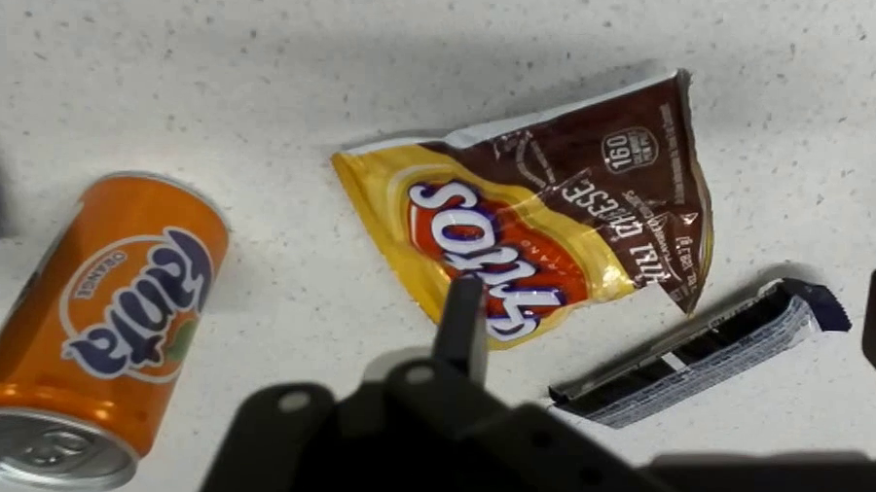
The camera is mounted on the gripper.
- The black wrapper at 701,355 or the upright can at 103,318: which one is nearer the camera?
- the upright can
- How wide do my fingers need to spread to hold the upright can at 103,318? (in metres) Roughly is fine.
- about 0.06 metres
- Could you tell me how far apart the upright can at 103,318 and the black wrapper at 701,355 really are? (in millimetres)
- about 248 millimetres
